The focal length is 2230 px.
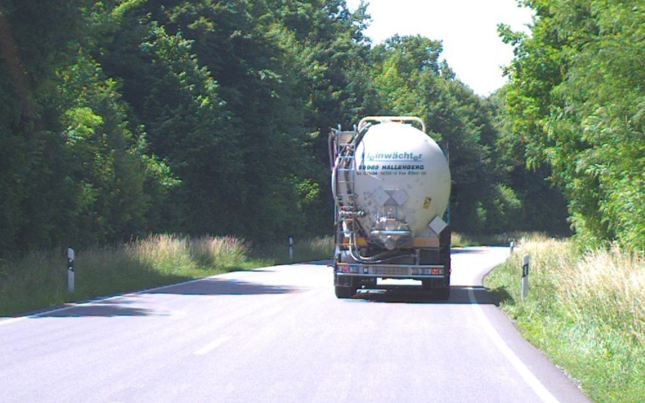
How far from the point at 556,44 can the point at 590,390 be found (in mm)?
43570

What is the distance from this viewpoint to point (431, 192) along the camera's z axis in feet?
150

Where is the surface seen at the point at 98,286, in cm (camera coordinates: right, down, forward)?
(-459, 173, 4587)

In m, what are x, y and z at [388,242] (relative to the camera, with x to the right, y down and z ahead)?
(1.36, 0.85, 46.24)

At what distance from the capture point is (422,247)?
4858cm

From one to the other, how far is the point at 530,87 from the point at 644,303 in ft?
127

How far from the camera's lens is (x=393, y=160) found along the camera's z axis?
45825mm

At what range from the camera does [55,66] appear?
58.8 meters

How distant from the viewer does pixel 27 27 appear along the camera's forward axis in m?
54.7

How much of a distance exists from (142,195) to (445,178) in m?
31.2

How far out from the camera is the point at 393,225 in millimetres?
45824

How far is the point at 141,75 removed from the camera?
79.9 meters

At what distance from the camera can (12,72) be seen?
187 ft

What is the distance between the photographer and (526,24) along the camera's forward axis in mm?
65447

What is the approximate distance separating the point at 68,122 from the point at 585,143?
1399 cm

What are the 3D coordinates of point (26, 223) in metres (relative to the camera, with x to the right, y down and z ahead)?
(-7.64, 0.58, 57.91)

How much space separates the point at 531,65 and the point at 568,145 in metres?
2.60
